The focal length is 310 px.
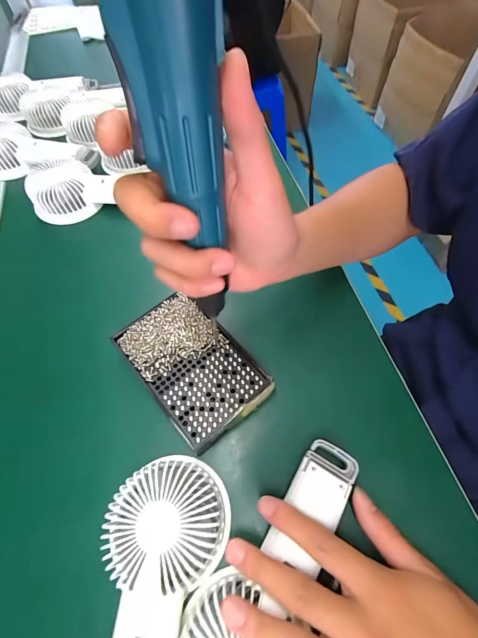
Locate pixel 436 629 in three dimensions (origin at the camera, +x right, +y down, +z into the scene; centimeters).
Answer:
(11.0, 17.2, 16.9)

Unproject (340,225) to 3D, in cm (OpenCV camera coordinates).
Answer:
(9.5, -8.7, 28.1)

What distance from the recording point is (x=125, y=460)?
0.328m

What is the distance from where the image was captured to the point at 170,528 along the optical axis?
20.9 cm

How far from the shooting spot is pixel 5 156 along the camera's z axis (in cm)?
43.8

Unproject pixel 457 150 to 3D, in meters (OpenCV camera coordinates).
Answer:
(0.186, -0.143, 0.250)

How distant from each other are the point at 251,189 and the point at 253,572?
0.756 feet

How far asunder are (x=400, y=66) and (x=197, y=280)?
68.92 inches

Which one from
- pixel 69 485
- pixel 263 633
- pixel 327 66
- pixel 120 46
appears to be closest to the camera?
pixel 120 46

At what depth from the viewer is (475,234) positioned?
0.916ft

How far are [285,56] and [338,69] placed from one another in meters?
0.902

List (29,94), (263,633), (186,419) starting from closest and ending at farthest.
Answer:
1. (263,633)
2. (186,419)
3. (29,94)

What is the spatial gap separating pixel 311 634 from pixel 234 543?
0.204 feet

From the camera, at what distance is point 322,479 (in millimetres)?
229

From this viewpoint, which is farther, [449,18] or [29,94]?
[449,18]

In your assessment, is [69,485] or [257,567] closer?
[257,567]

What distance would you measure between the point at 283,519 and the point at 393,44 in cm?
210.9

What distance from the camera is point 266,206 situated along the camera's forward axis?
17.1cm

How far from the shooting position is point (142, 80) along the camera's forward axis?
0.126m

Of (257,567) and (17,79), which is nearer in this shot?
(257,567)

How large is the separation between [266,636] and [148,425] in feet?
0.715

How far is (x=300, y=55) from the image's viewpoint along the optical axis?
4.154 feet

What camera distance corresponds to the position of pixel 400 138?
1392 mm
